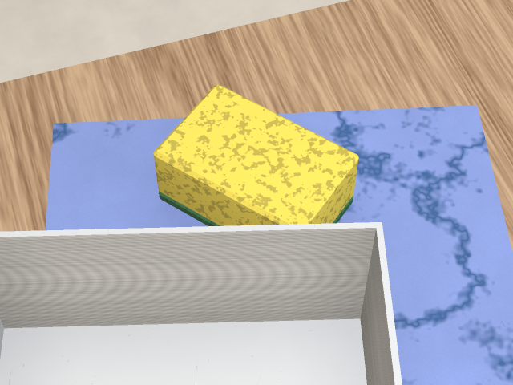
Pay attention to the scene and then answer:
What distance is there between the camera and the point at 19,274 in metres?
0.46

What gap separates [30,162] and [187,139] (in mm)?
102

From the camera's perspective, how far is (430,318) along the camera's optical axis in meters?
0.51

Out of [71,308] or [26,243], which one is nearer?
[26,243]

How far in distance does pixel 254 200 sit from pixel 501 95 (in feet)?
0.60

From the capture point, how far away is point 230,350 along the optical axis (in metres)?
0.49

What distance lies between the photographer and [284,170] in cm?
50.9

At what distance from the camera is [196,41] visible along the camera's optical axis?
0.62 metres

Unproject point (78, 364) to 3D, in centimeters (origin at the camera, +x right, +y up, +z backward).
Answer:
(-8.6, -8.3, -48.8)

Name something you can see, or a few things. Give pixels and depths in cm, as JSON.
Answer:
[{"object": "sponge", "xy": [252, 167], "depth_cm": 51.0}]

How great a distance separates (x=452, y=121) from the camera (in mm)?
581

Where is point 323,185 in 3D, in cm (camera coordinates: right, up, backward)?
(3.3, 0.3, -50.4)

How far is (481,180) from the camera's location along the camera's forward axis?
0.56 metres

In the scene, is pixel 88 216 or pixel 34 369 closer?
pixel 34 369

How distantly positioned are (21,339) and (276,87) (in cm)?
21.1

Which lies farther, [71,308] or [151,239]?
[71,308]

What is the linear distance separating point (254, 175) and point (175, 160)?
0.04 metres

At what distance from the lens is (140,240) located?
439mm
